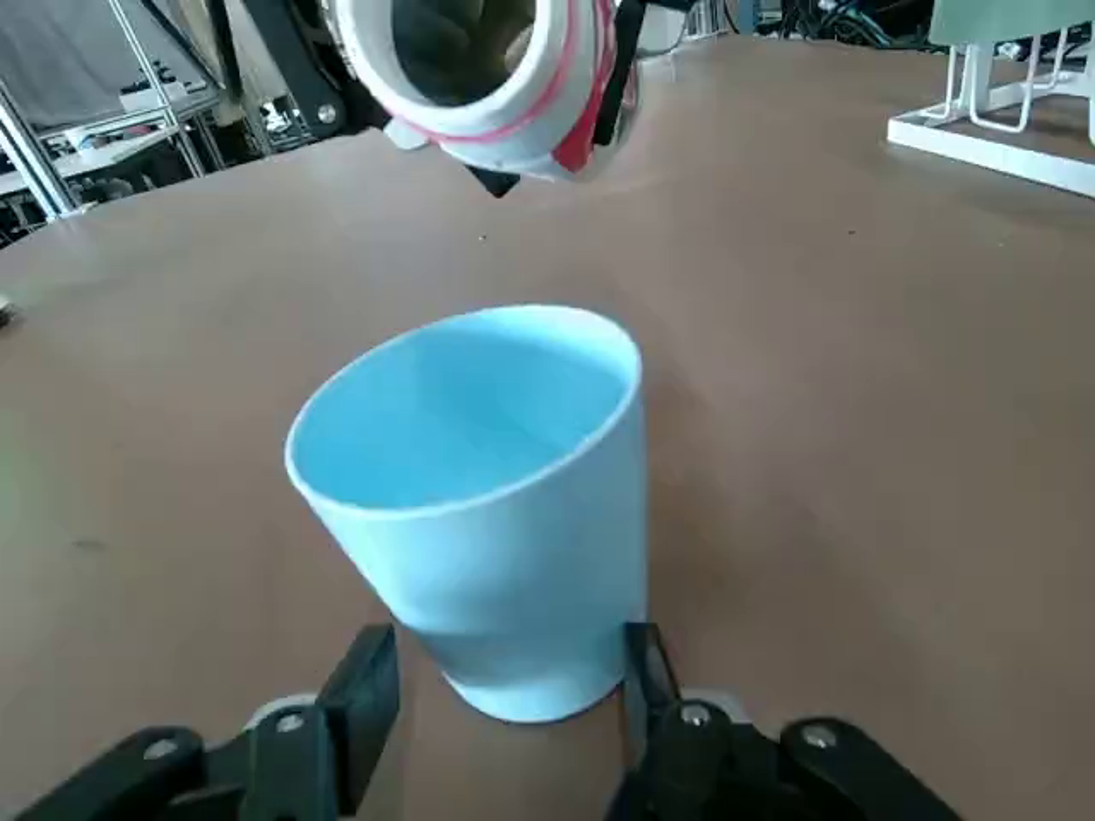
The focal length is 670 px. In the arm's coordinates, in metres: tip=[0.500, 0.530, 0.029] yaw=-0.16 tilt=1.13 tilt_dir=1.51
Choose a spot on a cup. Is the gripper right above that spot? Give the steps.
Cup: pixel (488, 513)
Spot straight below the gripper: (537, 706)
Error right in the picture: about 0.010 m (as if seen from straight overhead; perspective puts the point's pixel left of the landing spot)
Error up in the picture: about -0.018 m (as if seen from straight overhead; perspective puts the point's pixel above the landing spot)
Picture right, in the arm's axes = (cos(yaw), sin(yaw)) = (cos(-0.16), sin(-0.16)) = (0.987, -0.159)
Picture up, in the arm's axes = (-sin(yaw), cos(yaw)) = (0.159, 0.987)
Move = error right * picture right + error up * picture up = 0.010 * (0.987, -0.159) + (-0.018) * (0.159, 0.987) = (0.007, -0.019) m
Goal = tip + move = (0.500, 0.530) + (0.007, -0.019) = (0.507, 0.511) m
Distance to move = sqrt(0.007^2 + (-0.019)^2) = 0.02025 m
Lined up (within 0.02 m)? 0.02025 >= 0.02, so no
